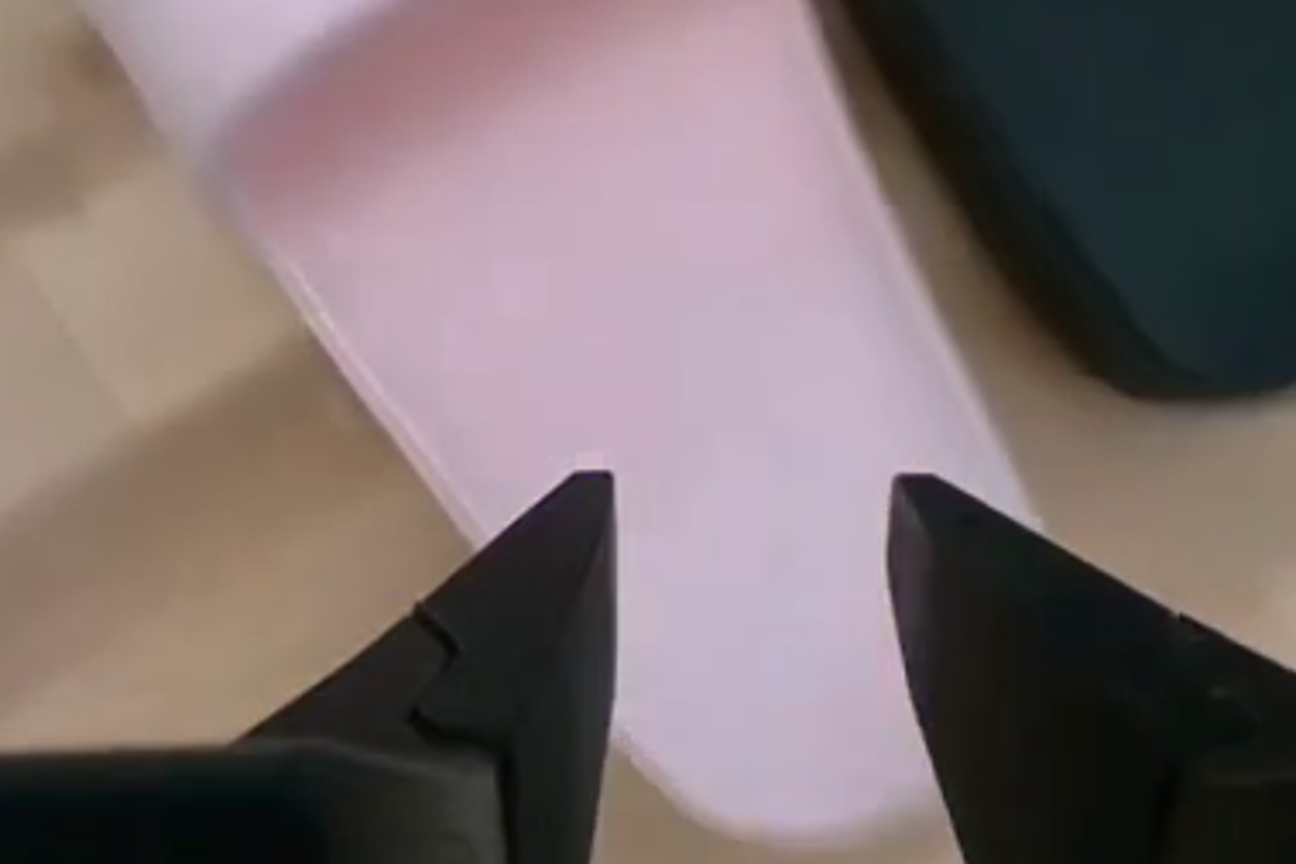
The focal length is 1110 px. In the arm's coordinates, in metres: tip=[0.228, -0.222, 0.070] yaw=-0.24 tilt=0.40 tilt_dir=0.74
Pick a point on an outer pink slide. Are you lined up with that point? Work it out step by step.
Outer pink slide: at (557, 228)
Spot straight below the gripper: (625, 447)
Error right in the picture ~ -0.012 m
Error up in the picture ~ 0.036 m
Picture right, in the arm's axes = (cos(yaw), sin(yaw)) = (cos(-0.24), sin(-0.24)) = (0.971, -0.238)
Picture up, in the arm's axes = (-sin(yaw), cos(yaw)) = (0.238, 0.971)
Move = error right * picture right + error up * picture up = -0.012 * (0.971, -0.238) + 0.036 * (0.238, 0.971) = (-0.003, 0.038) m
New position = tip + move = (0.228, -0.222) + (-0.003, 0.038) = (0.225, -0.184) m
Distance to move = sqrt((-0.003)**2 + 0.038**2) = 0.038 m
Lined up (within 0.02 m)? 0.038 >= 0.02, so no
